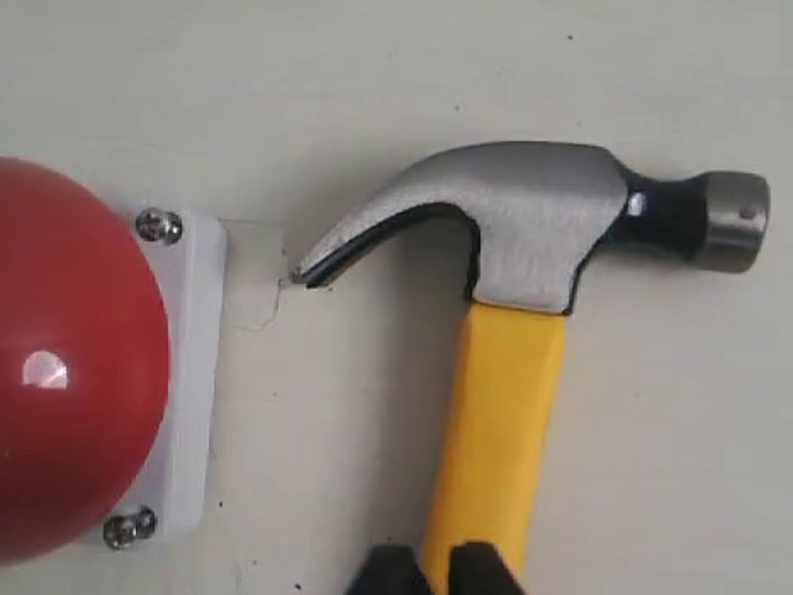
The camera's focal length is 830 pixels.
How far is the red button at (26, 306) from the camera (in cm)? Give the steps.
Actual size: about 8.8 cm
Opposite edges: (26, 164), (26, 556)
Apparent size = 556 - 164 = 392 px
Depth = focal length * actual size / apparent size = 830 * 8.8 / 392 = 18.6 cm
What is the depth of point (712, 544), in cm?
21.7
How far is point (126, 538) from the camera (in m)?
0.20
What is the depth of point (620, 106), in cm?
22.1
